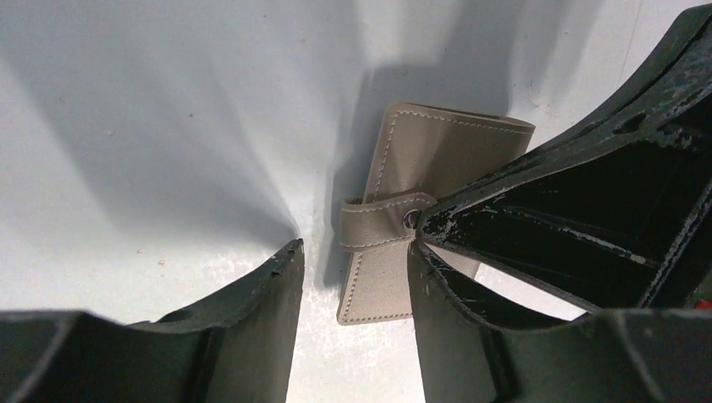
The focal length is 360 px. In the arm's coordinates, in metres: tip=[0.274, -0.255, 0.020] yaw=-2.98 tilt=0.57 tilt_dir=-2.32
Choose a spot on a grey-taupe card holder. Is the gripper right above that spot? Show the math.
Grey-taupe card holder: at (443, 146)
Spot straight below the gripper: (353, 246)
Offset right in the picture ≈ 0.041 m
Offset up in the picture ≈ 0.037 m
Picture right, in the arm's axes = (cos(yaw), sin(yaw)) = (cos(-2.98), sin(-2.98)) = (-0.987, -0.161)
Picture up, in the arm's axes = (-sin(yaw), cos(yaw)) = (0.161, -0.987)
Move = offset right × picture right + offset up × picture up = 0.041 × (-0.987, -0.161) + 0.037 × (0.161, -0.987) = (-0.035, -0.043) m
New position = tip + move = (0.274, -0.255) + (-0.035, -0.043) = (0.239, -0.298) m
Length of the move = √((-0.035)² + (-0.043)²) = 0.055 m
Lined up (within 0.02 m)? 0.055 ≥ 0.02, so no
